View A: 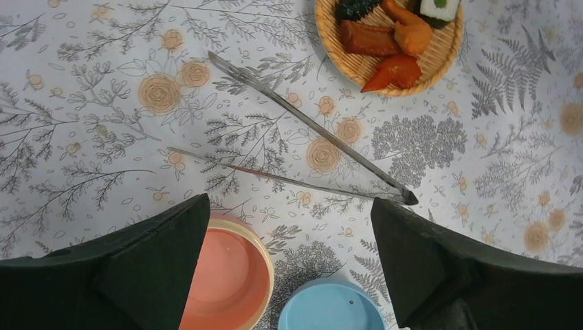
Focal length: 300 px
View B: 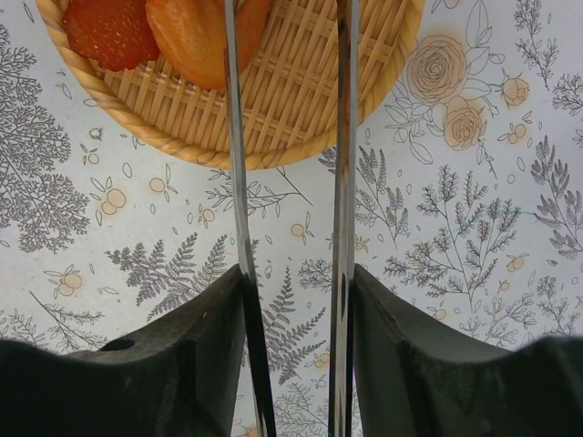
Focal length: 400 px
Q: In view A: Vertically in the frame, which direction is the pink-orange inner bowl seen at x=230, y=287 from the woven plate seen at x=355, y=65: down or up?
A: down
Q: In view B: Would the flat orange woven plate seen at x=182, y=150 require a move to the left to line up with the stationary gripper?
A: No
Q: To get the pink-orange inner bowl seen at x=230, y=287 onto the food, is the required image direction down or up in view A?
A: up
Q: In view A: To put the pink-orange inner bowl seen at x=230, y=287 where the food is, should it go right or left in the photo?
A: right
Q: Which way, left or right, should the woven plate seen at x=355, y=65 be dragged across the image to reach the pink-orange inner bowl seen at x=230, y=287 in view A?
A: left
